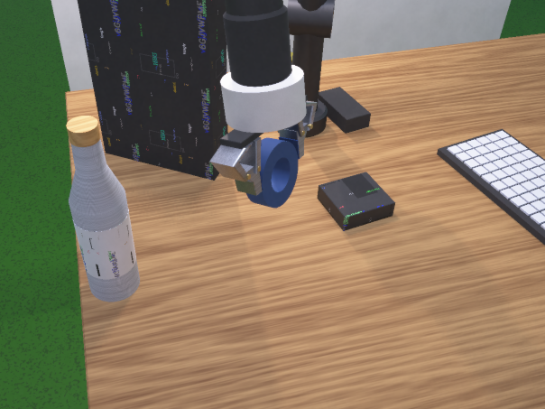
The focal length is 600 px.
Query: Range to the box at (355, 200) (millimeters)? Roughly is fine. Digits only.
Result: 824
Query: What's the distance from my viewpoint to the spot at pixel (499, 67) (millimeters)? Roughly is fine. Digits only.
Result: 1174
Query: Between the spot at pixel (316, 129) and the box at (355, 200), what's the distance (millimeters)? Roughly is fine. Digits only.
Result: 190
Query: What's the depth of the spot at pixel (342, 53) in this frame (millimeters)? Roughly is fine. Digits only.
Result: 1563
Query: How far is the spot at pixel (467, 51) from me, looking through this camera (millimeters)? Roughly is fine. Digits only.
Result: 1221
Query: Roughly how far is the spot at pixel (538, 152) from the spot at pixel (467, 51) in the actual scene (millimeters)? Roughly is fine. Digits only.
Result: 341
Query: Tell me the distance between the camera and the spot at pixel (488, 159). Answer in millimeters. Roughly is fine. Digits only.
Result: 921
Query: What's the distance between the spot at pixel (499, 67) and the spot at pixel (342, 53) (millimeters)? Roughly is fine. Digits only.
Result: 482
